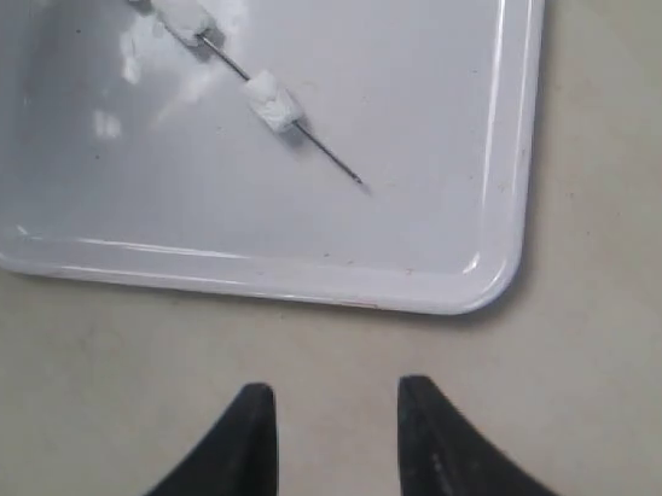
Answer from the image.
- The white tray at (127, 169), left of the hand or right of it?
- Left
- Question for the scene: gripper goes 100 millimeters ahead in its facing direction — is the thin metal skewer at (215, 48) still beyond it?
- Yes
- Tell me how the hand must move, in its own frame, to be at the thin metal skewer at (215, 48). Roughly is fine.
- Left by 5 centimeters, up by 7 centimeters and forward by 20 centimeters
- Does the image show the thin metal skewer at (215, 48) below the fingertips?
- No
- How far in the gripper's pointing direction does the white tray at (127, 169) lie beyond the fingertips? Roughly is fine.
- 19 centimeters
